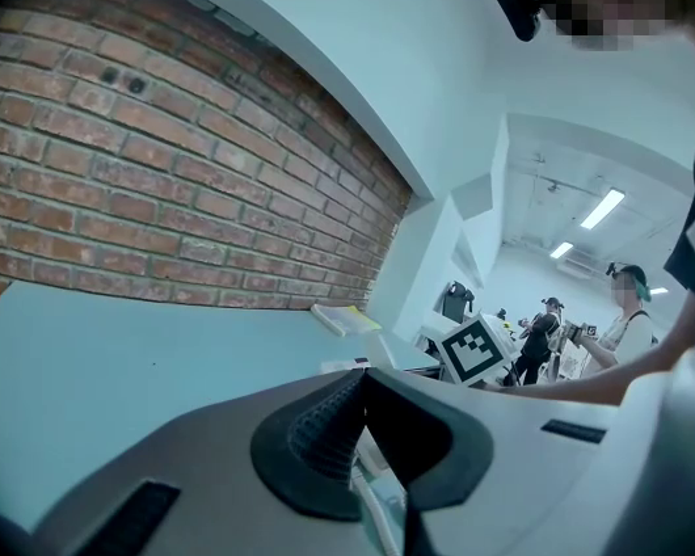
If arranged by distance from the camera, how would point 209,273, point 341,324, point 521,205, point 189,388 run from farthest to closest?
point 521,205 > point 341,324 > point 209,273 > point 189,388

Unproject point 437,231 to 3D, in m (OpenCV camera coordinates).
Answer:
(0.442, -0.230, 0.906)

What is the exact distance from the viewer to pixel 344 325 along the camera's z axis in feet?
2.350

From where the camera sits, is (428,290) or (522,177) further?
(522,177)

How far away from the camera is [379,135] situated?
1.829ft

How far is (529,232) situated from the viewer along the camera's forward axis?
3.594 meters

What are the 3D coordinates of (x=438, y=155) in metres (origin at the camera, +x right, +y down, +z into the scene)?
(0.409, -0.559, 0.757)

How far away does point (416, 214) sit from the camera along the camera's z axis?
940 millimetres

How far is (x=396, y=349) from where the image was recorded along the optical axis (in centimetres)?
73.6

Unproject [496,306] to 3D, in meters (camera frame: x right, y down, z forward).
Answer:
(3.873, 0.775, 4.398)

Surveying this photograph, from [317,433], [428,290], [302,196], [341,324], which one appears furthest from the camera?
[428,290]

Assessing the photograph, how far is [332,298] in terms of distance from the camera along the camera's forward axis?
84.5 centimetres

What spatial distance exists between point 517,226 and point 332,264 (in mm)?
5037

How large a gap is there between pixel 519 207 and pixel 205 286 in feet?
15.273

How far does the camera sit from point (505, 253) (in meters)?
4.398

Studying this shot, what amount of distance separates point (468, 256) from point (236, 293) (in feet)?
7.492

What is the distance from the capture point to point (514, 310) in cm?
412.4

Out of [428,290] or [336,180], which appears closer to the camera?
[336,180]

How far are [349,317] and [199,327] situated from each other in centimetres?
53.6

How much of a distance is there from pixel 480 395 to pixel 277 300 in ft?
2.145

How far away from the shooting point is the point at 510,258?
169.75 inches

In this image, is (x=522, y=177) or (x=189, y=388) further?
(x=522, y=177)

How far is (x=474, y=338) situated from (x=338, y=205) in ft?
2.005
